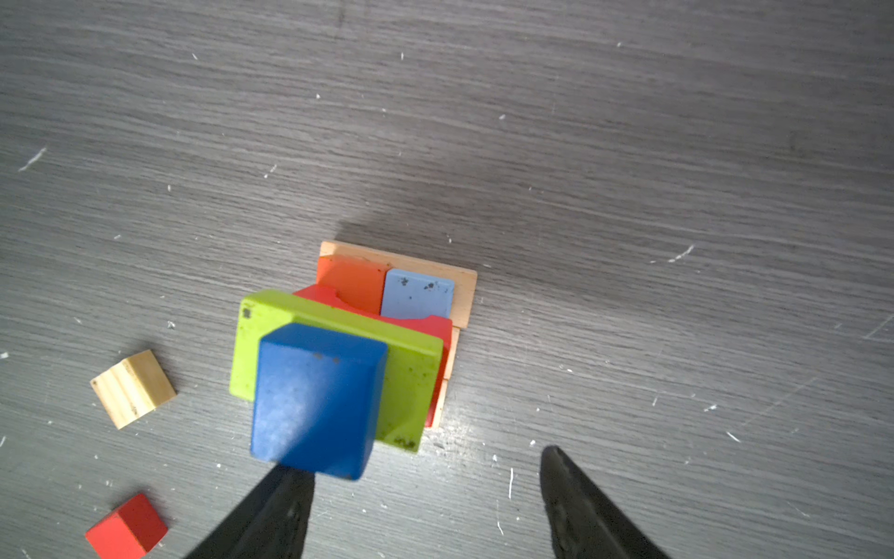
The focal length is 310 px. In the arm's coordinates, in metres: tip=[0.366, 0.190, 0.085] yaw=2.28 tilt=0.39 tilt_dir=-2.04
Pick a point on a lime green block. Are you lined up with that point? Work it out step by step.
Lime green block: at (271, 309)
Going straight down, the gripper lands at: (449, 367)
Error right in the image ≈ -0.046 m
Error up in the image ≈ 0.042 m
Image right, in the arm's axes = (cos(yaw), sin(yaw)) = (cos(2.28), sin(2.28)) = (-0.651, 0.759)
Image up, in the arm's axes = (-sin(yaw), cos(yaw)) = (-0.759, -0.651)
Move = error right × image right + error up × image up = -0.046 × (-0.651, 0.759) + 0.042 × (-0.759, -0.651) = (-0.002, -0.062) m
Goal = tip + move = (0.366, 0.190) + (-0.002, -0.062) = (0.364, 0.128) m
Distance to move = √((-0.002)² + (-0.062)²) = 0.062 m
Lined up (within 0.02 m)? 0.062 ≥ 0.02, so no
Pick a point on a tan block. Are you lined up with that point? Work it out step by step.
Tan block: at (132, 389)
Going straight down, the gripper lands at: (449, 367)
Error right in the image ≈ -0.177 m
Error up in the image ≈ -0.016 m
Image right, in the arm's axes = (cos(yaw), sin(yaw)) = (cos(2.28), sin(2.28)) = (-0.651, 0.759)
Image up, in the arm's axes = (-sin(yaw), cos(yaw)) = (-0.759, -0.651)
Move = error right × image right + error up × image up = -0.177 × (-0.651, 0.759) + (-0.016) × (-0.759, -0.651) = (0.127, -0.124) m
Goal = tip + move = (0.366, 0.190) + (0.127, -0.124) = (0.493, 0.066) m
Distance to move = √(0.127² + (-0.124)²) = 0.177 m
Lined up (within 0.02 m)? 0.177 ≥ 0.02, so no
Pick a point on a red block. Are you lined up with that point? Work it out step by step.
Red block: at (128, 532)
Going straight down, the gripper lands at: (449, 367)
Error right in the image ≈ -0.191 m
Error up in the image ≈ -0.102 m
Image right, in the arm's axes = (cos(yaw), sin(yaw)) = (cos(2.28), sin(2.28)) = (-0.651, 0.759)
Image up, in the arm's axes = (-sin(yaw), cos(yaw)) = (-0.759, -0.651)
Move = error right × image right + error up × image up = -0.191 × (-0.651, 0.759) + (-0.102) × (-0.759, -0.651) = (0.202, -0.079) m
Goal = tip + move = (0.366, 0.190) + (0.202, -0.079) = (0.568, 0.111) m
Distance to move = √(0.202² + (-0.079)²) = 0.217 m
Lined up (within 0.02 m)? 0.217 ≥ 0.02, so no
